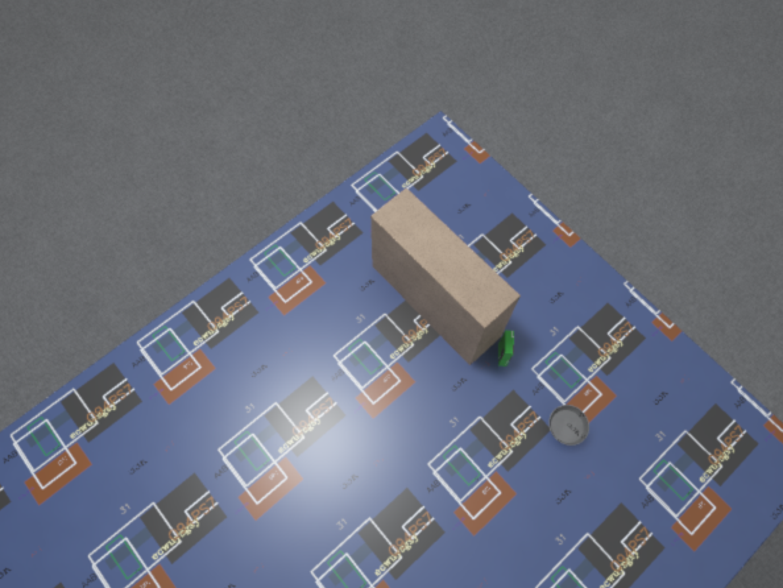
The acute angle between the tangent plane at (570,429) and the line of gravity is 90°.
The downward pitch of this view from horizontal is 68°.
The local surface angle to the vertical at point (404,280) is 0°.
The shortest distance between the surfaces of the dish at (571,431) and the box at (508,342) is 94 mm.
